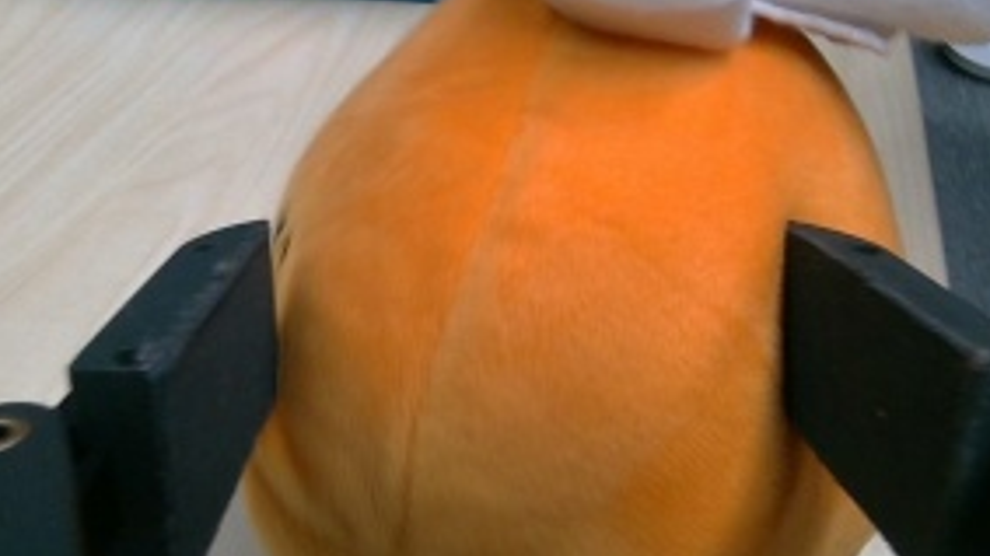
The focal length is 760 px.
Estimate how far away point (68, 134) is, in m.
0.262
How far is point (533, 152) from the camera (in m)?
0.085
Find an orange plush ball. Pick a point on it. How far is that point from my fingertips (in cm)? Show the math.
Where the fingertips would meet: pixel (519, 271), depth ~ 11.4 cm
Orange plush ball: pixel (533, 473), depth ~ 7.6 cm
Forward = object depth - fingertip depth = 7.6 - 11.4 = -3.8 cm
Right of the fingertips ~ -0.2 cm
Down from the fingertips ~ 1.8 cm
Straight-line distance = sqrt(forward**2 + right**2 + down**2) = sqrt((-3.8)**2 + (-0.2)**2 + 1.8**2) = 4.2 cm
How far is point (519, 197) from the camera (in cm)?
8.2
